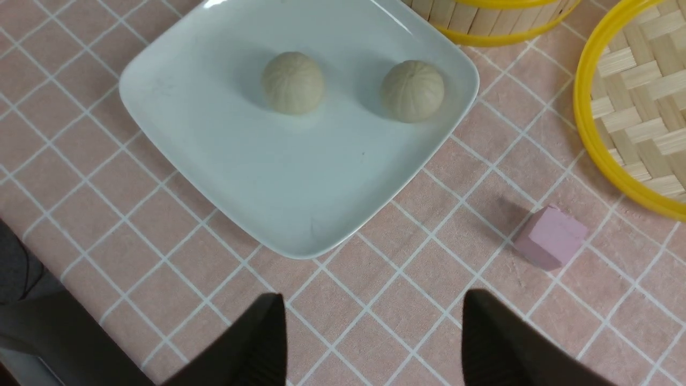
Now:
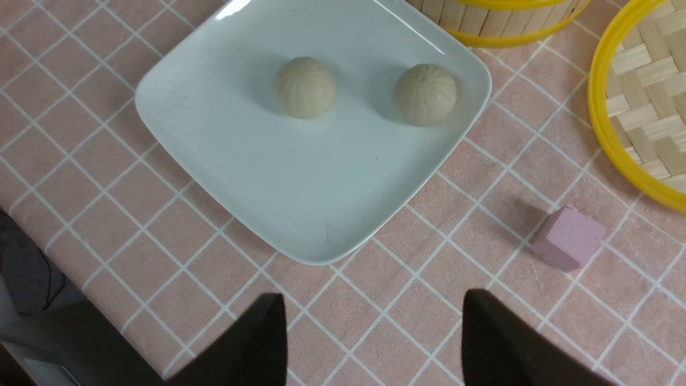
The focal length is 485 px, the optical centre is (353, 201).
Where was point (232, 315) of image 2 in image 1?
[214, 308]
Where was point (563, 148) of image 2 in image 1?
[548, 148]
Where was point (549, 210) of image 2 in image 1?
[532, 209]
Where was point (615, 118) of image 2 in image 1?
[599, 119]
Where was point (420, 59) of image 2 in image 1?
[409, 55]
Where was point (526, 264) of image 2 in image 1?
[508, 262]
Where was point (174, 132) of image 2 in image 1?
[158, 121]
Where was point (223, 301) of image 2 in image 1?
[204, 293]
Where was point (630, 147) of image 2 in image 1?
[613, 148]
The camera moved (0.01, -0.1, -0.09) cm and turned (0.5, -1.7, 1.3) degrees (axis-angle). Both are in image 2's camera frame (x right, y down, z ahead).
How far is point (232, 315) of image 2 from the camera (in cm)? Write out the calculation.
In image 1: (214, 308)
Lens distortion: small
Corrected for the turn = (214, 308) rotated by (-0.5, 1.7, -1.3) degrees = (232, 315)
Shift in x = 232 - 232 = 0 px, too small to triangulate
Depth by eye: about 38.1 cm
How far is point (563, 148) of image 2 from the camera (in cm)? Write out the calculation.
In image 1: (548, 148)
Lens distortion: small
Corrected for the turn = (548, 148) rotated by (-0.5, 1.7, -1.3) degrees = (563, 147)
Shift in y = 147 - 148 = -1 px, too small to triangulate
Depth by eye: about 41.6 cm
